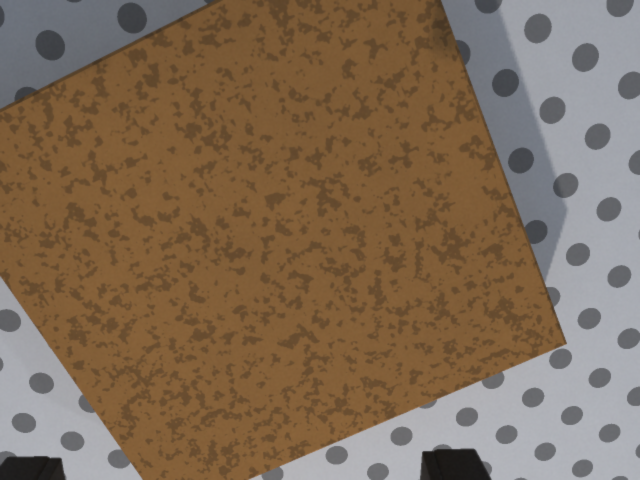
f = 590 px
The box at (267,231) is at a depth of 142 mm.
The surface at (466,228) sits 145 mm from the camera.
In camera coordinates, the surface at (236,388) has a depth of 155 mm.
The camera is separated from the surface at (540,70) by 155 mm.
